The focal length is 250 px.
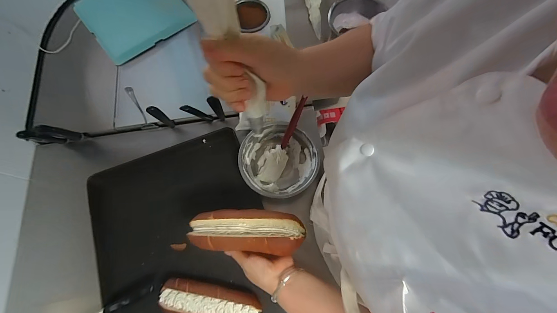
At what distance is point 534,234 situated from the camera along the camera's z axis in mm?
139

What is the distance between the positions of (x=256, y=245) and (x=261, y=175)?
0.27m

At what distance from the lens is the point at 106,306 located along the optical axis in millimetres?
532

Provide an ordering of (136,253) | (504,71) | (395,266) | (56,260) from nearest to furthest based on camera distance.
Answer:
1. (504,71)
2. (395,266)
3. (136,253)
4. (56,260)

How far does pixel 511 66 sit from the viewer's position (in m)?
0.16

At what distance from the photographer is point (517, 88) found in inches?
6.07

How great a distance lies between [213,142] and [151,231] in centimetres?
27.8

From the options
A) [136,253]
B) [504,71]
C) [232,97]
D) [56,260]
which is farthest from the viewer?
[56,260]

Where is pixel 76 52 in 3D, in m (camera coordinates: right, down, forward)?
(-0.662, -0.342, 0.811)

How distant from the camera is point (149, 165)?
2.140 feet

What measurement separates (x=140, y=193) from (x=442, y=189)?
0.67 meters

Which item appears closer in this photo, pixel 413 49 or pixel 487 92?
pixel 487 92

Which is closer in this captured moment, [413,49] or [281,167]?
[413,49]

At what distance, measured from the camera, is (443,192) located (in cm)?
18.6

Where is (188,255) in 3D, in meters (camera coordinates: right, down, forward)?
(-0.229, 0.253, 0.632)

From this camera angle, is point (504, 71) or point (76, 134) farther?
point (76, 134)

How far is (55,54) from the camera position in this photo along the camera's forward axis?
0.78 meters

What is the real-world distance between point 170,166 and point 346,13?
0.70 meters

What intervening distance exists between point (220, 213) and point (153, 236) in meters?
0.29

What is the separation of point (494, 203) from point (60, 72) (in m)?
1.09

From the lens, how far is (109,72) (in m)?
0.88

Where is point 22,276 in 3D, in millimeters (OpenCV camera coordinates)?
(-656, 307, 634)

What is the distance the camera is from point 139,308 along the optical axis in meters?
0.54
